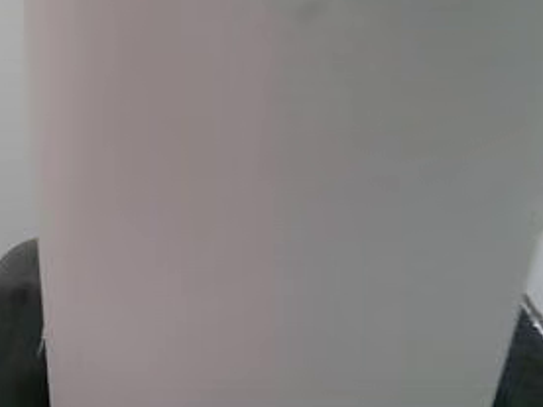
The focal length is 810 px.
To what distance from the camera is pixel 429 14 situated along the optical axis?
5.1 cm

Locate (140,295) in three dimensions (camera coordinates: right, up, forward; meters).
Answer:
(-0.009, -0.006, 0.052)

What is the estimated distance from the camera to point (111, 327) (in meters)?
0.053

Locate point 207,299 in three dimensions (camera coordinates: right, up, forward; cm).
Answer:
(-0.4, -0.6, 5.1)

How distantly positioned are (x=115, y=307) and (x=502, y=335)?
0.089ft

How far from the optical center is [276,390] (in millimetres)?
52

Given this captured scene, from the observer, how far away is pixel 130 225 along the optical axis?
5.2 cm

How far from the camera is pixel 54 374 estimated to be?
59mm

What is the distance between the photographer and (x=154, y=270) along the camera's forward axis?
0.169 feet

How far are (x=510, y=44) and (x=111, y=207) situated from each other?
0.028 metres

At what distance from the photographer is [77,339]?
0.179 feet

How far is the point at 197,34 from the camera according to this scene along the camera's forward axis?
0.050 metres

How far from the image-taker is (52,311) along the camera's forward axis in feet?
0.184

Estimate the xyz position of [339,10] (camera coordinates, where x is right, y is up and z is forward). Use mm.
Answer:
(4, 12, 49)
